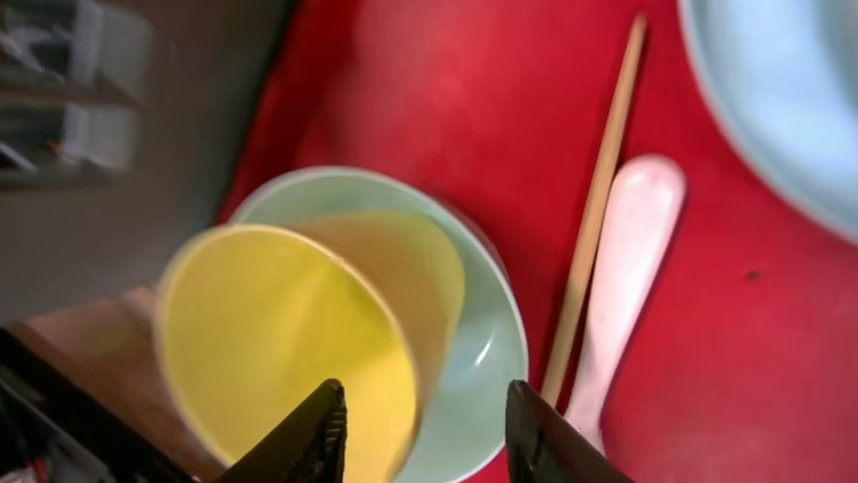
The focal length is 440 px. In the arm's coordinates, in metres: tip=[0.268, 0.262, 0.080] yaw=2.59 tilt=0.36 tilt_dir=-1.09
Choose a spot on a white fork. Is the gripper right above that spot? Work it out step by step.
White fork: at (624, 255)
Spot straight below the gripper: (428, 391)
Offset right in the picture ≈ 0.046 m
Offset up in the picture ≈ 0.015 m
Picture right, in the arm's axes = (cos(yaw), sin(yaw)) = (cos(2.59), sin(2.59)) = (-0.852, 0.524)
Picture up, in the arm's axes = (-sin(yaw), cos(yaw)) = (-0.524, -0.852)
Move = offset right · picture right + offset up · picture up = 0.046 · (-0.852, 0.524) + 0.015 · (-0.524, -0.852) = (-0.047, 0.011) m
New position = tip + move = (0.268, 0.262) + (-0.047, 0.011) = (0.221, 0.273) m
Length of the move = √((-0.047)² + 0.011²) = 0.048 m
Lined up (within 0.02 m)? 0.048 ≥ 0.02, so no
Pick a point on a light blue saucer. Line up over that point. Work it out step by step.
Light blue saucer: at (485, 334)
Spot straight below the gripper: (428, 391)
Offset right in the picture ≈ -0.001 m
Offset up in the picture ≈ -0.023 m, ignoring height (the point only appears above the landing spot because of the viewpoint)
Picture right, in the arm's axes = (cos(yaw), sin(yaw)) = (cos(2.59), sin(2.59)) = (-0.852, 0.524)
Picture up, in the arm's axes = (-sin(yaw), cos(yaw)) = (-0.524, -0.852)
Move = offset right · picture right + offset up · picture up = -0.001 · (-0.852, 0.524) + (-0.023) · (-0.524, -0.852) = (0.013, 0.019) m
New position = tip + move = (0.268, 0.262) + (0.013, 0.019) = (0.281, 0.281) m
Length of the move = √(0.013² + 0.019²) = 0.023 m
Lined up already (within 0.02 m)? 0.023 ≥ 0.02, so no
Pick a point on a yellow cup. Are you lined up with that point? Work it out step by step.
Yellow cup: at (290, 334)
Spot straight below the gripper: (428, 391)
Offset right in the picture ≈ -0.063 m
Offset up in the picture ≈ -0.013 m, ignoring height (the point only appears above the landing spot because of the viewpoint)
Picture right, in the arm's axes = (cos(yaw), sin(yaw)) = (cos(2.59), sin(2.59)) = (-0.852, 0.524)
Picture up, in the arm's axes = (-sin(yaw), cos(yaw)) = (-0.524, -0.852)
Move = offset right · picture right + offset up · picture up = -0.063 · (-0.852, 0.524) + (-0.013) · (-0.524, -0.852) = (0.060, -0.022) m
New position = tip + move = (0.268, 0.262) + (0.060, -0.022) = (0.328, 0.240) m
Length of the move = √(0.060² + (-0.022)²) = 0.064 m
Lined up (within 0.02 m)? 0.064 ≥ 0.02, so no
